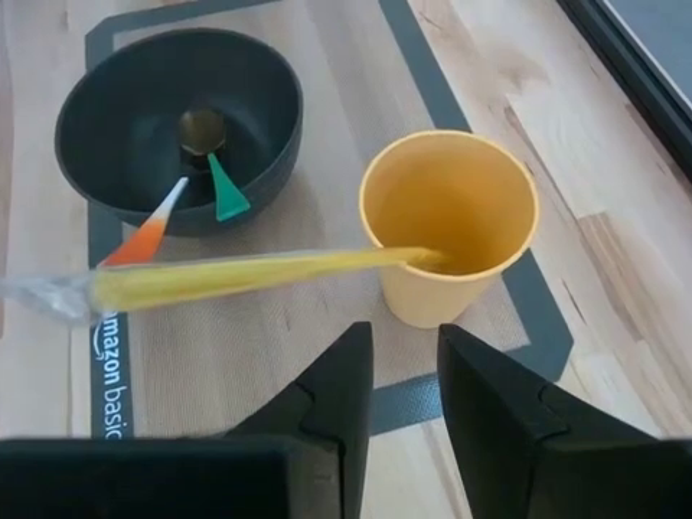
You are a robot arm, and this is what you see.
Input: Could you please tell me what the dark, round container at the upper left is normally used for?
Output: Holding or serving food
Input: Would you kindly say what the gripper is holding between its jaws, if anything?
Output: Nothing; the jaws are empty
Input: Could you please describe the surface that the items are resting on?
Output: A mat on a light wooden surface
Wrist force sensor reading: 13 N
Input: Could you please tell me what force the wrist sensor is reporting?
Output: 13 N
Input: Which one is closer up, the black bowl at column 137, row 137 or the green utensil at column 227, row 191? Return JSON.
Output: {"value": "green utensil"}
